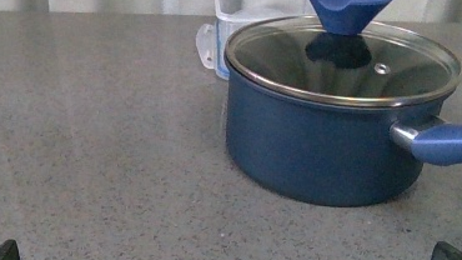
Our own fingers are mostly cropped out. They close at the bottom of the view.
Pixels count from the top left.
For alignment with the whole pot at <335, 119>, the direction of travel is right.
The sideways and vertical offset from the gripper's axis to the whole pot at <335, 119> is 9.5 cm to the right and 7.8 cm down.
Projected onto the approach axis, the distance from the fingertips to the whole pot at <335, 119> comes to 20.9 cm.
